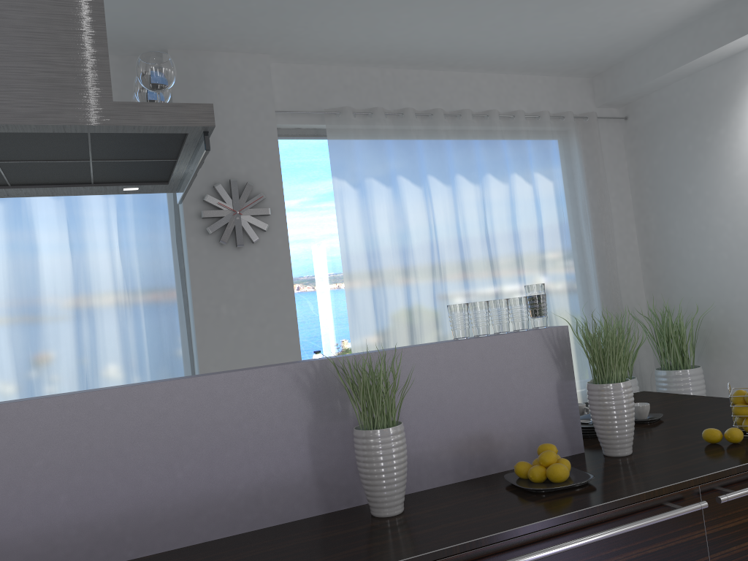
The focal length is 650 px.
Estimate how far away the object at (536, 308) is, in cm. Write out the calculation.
Endpoints: (536, 294), (539, 328)
Physical size: about 12.1 cm
Apparent size = sqrt((539 - 536)^2 + (328 - 294)^2) = 34 px
Distance from the camera = focal length * physical size / apparent size = 650 * 12.1 / 34 = 231.3 cm
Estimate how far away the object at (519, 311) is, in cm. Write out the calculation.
Endpoints: (516, 296), (520, 330)
Physical size: about 12.0 cm
Apparent size = sqrt((520 - 516)^2 + (330 - 296)^2) = 34 px
Distance from the camera = focal length * physical size / apparent size = 650 * 12.0 / 34 = 229.4 cm
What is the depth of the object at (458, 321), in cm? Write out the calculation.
Endpoints: (457, 304), (461, 338)
Physical size: about 11.8 cm
Apparent size = sqrt((461 - 457)^2 + (338 - 304)^2) = 34 px
Distance from the camera = focal length * physical size / apparent size = 650 * 11.8 / 34 = 225.6 cm
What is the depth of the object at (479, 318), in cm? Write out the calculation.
Endpoints: (478, 301), (482, 336)
Physical size: about 11.9 cm
Apparent size = sqrt((482 - 478)^2 + (336 - 301)^2) = 35 px
Distance from the camera = focal length * physical size / apparent size = 650 * 11.9 / 35 = 221.0 cm
